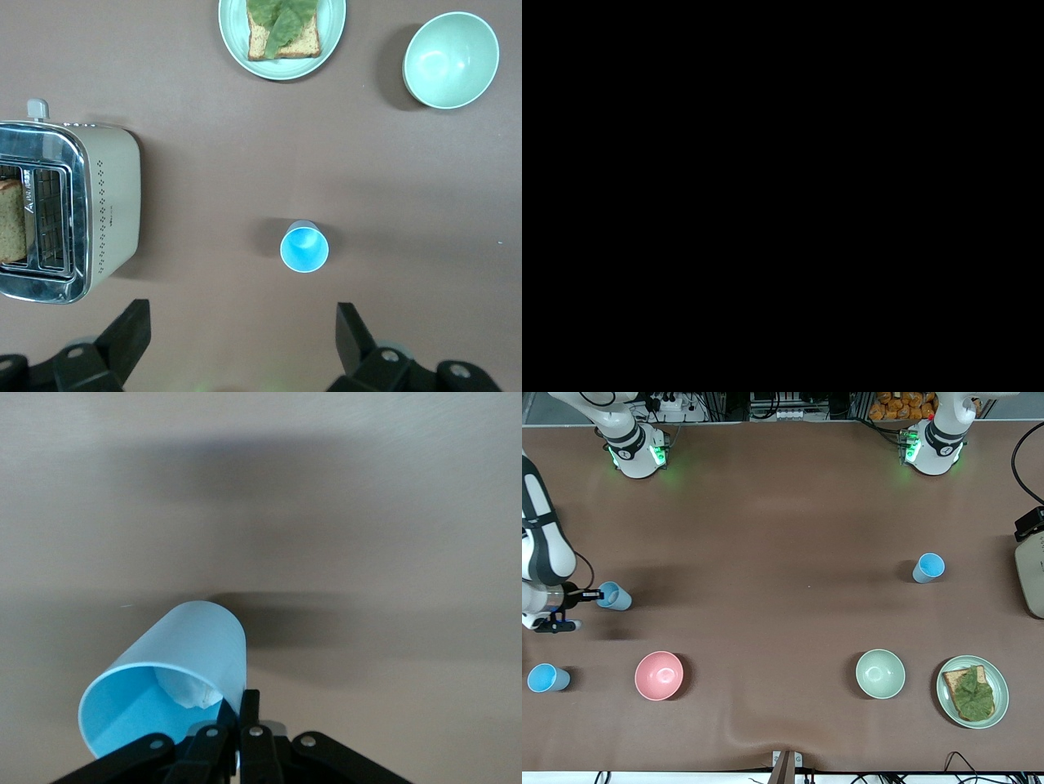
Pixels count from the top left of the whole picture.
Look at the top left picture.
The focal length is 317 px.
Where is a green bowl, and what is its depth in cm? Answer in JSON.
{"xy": [452, 58], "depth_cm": 49.9}
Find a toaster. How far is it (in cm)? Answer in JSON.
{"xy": [111, 205], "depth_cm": 46.6}
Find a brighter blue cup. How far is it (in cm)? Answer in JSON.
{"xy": [303, 247], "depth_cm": 57.2}
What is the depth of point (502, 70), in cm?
51.0
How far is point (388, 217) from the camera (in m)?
0.57
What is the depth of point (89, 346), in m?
0.11
